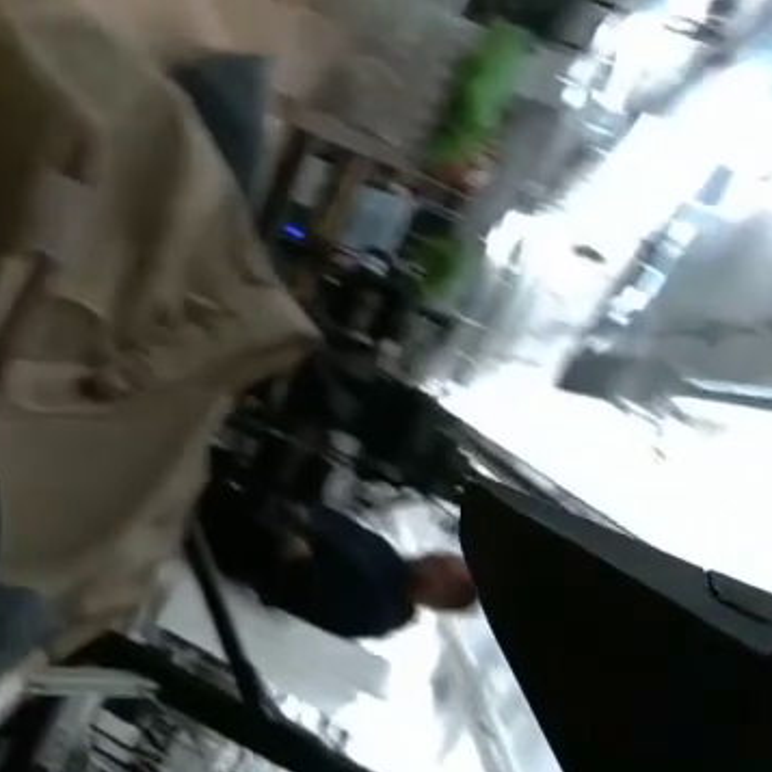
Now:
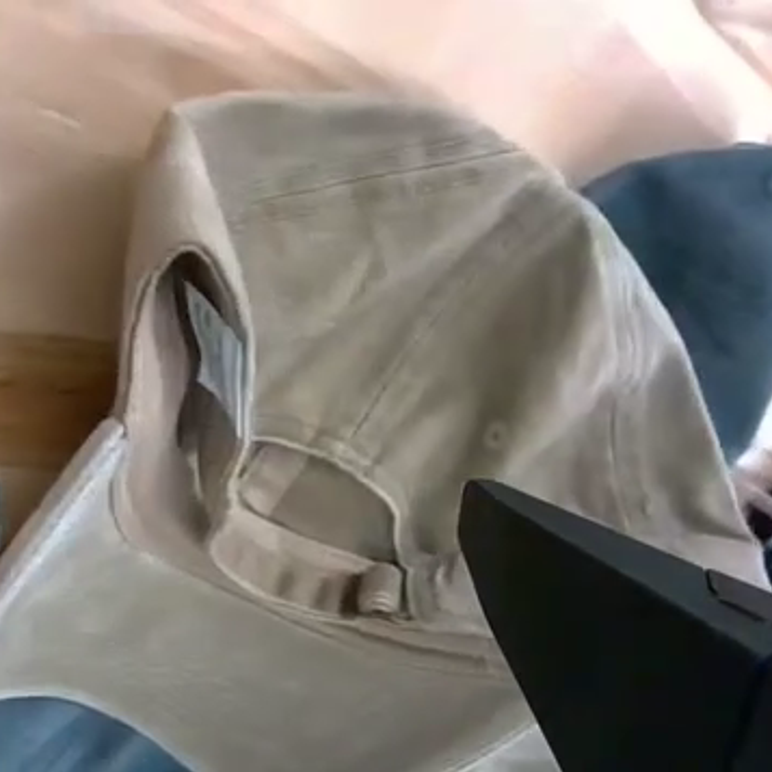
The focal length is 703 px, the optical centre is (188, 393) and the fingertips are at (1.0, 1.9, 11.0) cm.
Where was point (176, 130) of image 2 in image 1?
[32, 55]
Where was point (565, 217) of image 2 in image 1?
[169, 99]
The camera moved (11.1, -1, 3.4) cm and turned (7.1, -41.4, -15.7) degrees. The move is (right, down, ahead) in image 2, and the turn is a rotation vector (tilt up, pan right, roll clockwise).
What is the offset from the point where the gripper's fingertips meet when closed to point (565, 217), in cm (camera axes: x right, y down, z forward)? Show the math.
In image 1: (169, 99)
Lens distortion: small
Without the rotation = (169, 99) rotated by (-7.1, 41.4, 15.7) degrees = (860, 210)
Disparity in x = 860 - 565 = 295 px
Pixels from centre = 860 - 188 = 672 px
Depth = (focal length × move right - pixels from centre × move ahead) / disparity = (703 × 11.1 - 672 × 3.4) / 295 = (7803.3 - 2284.8) / 295 = 5518.5 / 295 = 18.7 cm
Right of the camera = (x - centre x) × depth / focal length = (565 - 188) × 18.7 / 703 = 10.0 cm
Down from the camera = (y - centre y) × depth / focal length = (217 - 393) × 18.7 / 703 = -4.7 cm
From the fingertips = (right, down, depth) - fingertips = (10.0, -4.7, 18.7) - (1.0, 1.9, 11.0) = (9.0, -6.6, 7.7) cm
Is that point where the fingertips would close? no
